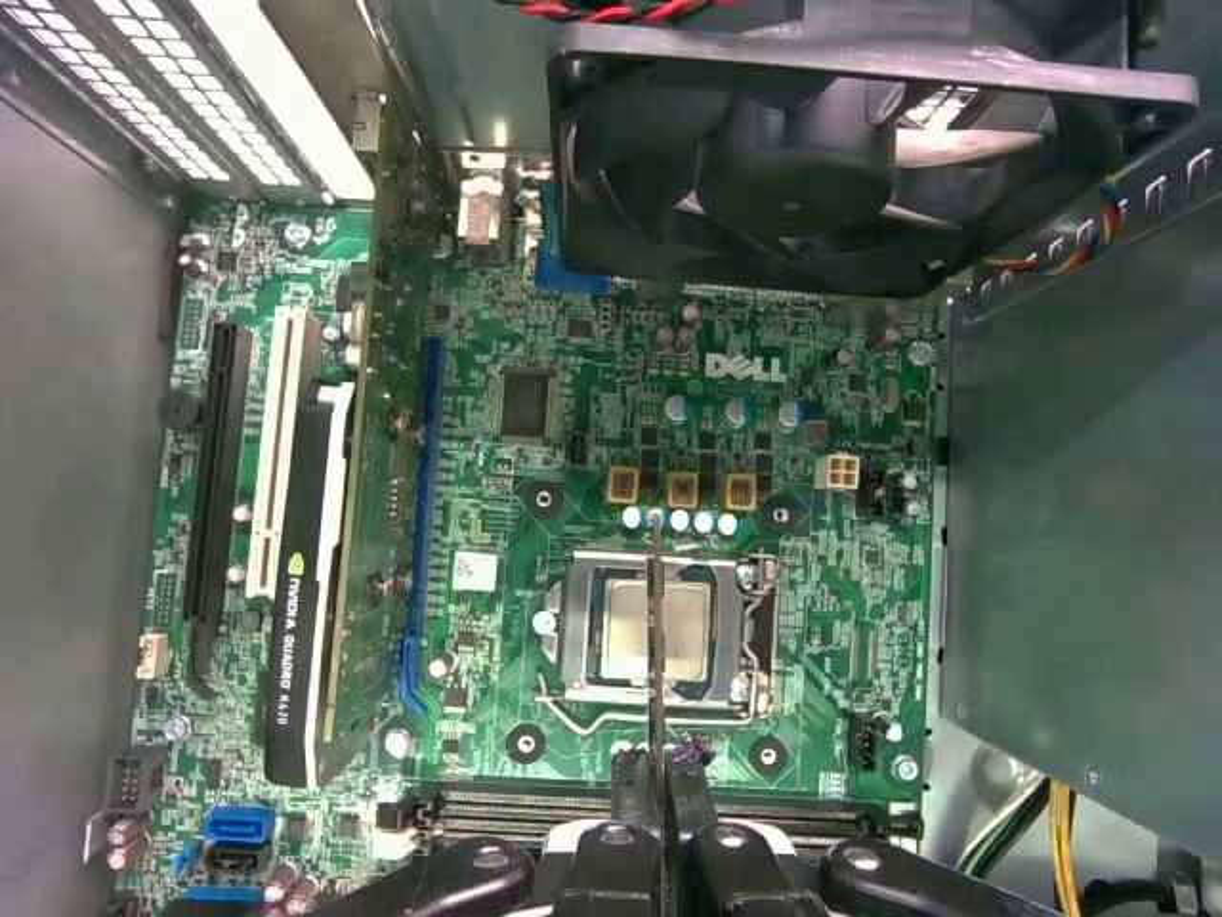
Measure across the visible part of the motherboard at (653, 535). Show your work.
Physical size ≈ 24.3 cm
Opposite edges: (157, 512), (930, 549)
Size in the image = √((930 - 157)² + (549 - 512)²) = 774 px
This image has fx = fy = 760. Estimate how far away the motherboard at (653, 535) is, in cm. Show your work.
Distance = focal length × physical size / size in the image = 760 × 24.3 / 774 = 23.9 cm
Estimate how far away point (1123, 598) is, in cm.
16.7
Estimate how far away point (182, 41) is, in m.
0.157
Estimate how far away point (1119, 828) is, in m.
0.248
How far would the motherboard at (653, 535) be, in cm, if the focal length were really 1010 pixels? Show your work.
Distance = focal length × physical size / size in the image = 1010 × 24.3 / 774 = 31.7 cm
